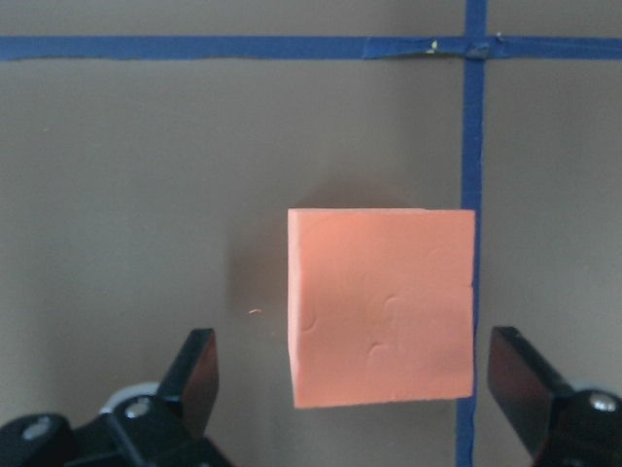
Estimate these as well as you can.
Measured in 3D, the distance from the spot at column 282, row 62 to the spot at column 592, row 316 is 0.189 meters.
From the camera's viewpoint, the farther of the spot at column 336, row 397 and the spot at column 149, row 296 is the spot at column 149, row 296.
The estimated depth of the spot at column 146, row 294 from the camera is 0.199 meters.
The photo places the spot at column 338, row 25 at a depth of 0.197 meters.
The vector from the spot at column 336, row 397 to the spot at column 338, row 25 has a length of 0.151 meters.
